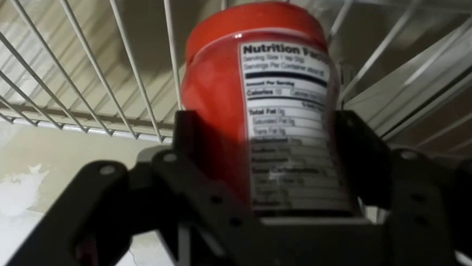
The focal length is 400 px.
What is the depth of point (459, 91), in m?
0.231
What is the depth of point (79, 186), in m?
0.107
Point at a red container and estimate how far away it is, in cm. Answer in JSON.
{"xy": [259, 85], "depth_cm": 14.4}
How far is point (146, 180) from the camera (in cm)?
11.9
